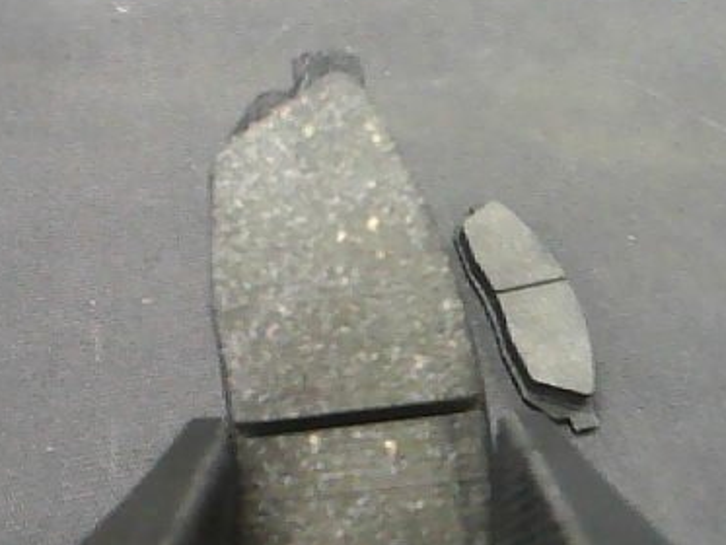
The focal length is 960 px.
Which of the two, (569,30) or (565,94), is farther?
(569,30)

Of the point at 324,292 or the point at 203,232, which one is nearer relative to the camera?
the point at 324,292

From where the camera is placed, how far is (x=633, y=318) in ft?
1.316

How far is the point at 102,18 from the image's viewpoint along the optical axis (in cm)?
50.4

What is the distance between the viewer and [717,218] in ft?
1.449

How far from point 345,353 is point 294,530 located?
0.076 feet

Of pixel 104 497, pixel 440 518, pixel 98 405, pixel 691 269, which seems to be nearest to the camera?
pixel 440 518

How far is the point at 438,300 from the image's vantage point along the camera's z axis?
130mm

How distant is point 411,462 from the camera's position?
124 mm

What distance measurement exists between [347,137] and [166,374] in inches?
9.73

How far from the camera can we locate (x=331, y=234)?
0.434 ft

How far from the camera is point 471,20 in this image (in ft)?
1.738

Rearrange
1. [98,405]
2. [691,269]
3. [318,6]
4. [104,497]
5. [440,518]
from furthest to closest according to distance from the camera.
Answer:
[318,6], [691,269], [98,405], [104,497], [440,518]

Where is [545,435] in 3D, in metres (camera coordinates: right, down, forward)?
(0.020, 0.018, 0.108)

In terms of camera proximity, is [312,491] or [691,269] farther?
[691,269]

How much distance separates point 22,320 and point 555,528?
1.061ft

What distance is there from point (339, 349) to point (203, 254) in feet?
0.938

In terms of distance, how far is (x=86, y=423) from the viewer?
350 millimetres

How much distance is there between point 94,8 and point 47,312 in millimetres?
203

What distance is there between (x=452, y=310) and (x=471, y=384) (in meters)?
0.010

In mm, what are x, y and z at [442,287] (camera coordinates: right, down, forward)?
(11, 2, 130)

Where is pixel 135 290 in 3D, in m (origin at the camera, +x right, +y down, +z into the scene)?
(-0.092, 0.007, 0.390)

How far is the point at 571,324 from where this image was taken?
14.98 inches
